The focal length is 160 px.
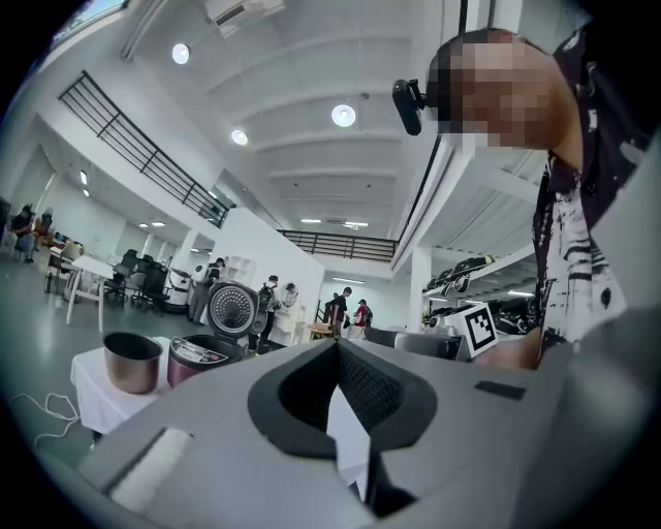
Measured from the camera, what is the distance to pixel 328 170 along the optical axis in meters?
5.713

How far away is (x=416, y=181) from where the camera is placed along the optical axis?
12.799ft

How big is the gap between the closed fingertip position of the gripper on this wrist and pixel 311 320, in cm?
345.0

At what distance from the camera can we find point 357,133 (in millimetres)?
4099

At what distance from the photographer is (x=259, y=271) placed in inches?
153.26

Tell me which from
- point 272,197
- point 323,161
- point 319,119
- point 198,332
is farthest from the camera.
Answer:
point 272,197

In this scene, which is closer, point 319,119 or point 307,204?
point 319,119

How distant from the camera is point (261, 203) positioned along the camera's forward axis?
6664mm

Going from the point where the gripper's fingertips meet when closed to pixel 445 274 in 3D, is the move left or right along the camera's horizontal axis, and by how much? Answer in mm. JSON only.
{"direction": "right", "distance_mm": 1254}

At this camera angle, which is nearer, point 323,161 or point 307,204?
point 323,161

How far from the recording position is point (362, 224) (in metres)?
8.436

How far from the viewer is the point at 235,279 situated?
380.9 centimetres

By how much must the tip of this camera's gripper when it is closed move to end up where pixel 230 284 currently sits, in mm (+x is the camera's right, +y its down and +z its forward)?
(-514, 56, 589)

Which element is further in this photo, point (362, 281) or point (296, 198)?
point (296, 198)

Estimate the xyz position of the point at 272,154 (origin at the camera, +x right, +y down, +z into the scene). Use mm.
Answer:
(-2404, -4358, 5319)

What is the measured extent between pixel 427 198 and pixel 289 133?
529.6 cm

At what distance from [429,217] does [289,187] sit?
6.865m

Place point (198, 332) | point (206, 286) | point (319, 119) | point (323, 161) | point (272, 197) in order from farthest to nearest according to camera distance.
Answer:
point (272, 197) → point (323, 161) → point (319, 119) → point (206, 286) → point (198, 332)

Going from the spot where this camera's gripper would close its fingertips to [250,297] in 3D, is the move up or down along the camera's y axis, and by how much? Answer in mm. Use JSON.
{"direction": "down", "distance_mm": 117}

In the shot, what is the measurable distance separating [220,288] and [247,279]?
3.517m

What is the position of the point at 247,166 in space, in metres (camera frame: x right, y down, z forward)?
(-3.414, -3.876, 5.276)

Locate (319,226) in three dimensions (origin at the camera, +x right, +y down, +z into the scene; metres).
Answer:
(-0.759, -2.211, 9.416)

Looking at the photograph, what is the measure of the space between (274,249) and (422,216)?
3479 mm

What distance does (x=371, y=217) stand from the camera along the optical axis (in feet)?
25.952

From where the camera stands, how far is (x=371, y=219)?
8.027 m

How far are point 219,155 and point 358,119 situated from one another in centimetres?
474.8

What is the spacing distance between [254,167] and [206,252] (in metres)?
5.161
